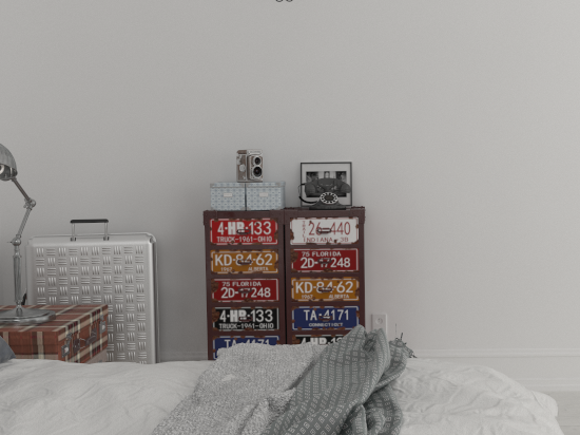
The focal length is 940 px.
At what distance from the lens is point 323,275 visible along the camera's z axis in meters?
4.38

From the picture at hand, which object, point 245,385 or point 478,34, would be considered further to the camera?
point 478,34

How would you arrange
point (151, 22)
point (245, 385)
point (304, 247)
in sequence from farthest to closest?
point (151, 22)
point (304, 247)
point (245, 385)

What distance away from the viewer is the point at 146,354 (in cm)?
451

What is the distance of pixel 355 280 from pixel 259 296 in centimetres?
46

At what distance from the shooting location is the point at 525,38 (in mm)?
4512

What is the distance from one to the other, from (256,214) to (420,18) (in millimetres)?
1254

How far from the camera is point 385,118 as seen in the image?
4595mm

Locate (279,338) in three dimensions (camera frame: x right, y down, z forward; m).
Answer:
(-0.05, 0.57, 4.42)

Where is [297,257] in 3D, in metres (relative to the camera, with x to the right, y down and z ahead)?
(0.04, 0.19, 4.39)

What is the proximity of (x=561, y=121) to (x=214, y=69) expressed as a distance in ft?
5.67

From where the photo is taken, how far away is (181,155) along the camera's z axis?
15.4 feet

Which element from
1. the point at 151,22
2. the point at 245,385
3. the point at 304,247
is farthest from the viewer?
the point at 151,22

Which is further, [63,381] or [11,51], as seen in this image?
[11,51]

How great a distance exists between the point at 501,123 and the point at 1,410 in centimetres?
293

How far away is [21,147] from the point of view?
476 cm

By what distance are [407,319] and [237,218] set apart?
3.29 feet

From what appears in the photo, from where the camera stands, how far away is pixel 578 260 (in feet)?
14.9

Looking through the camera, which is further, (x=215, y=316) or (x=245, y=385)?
(x=215, y=316)

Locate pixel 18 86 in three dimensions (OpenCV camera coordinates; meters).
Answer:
(-1.34, -0.65, 4.74)

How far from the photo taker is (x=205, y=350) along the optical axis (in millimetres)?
4743

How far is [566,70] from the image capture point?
450 centimetres

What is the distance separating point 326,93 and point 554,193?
123cm
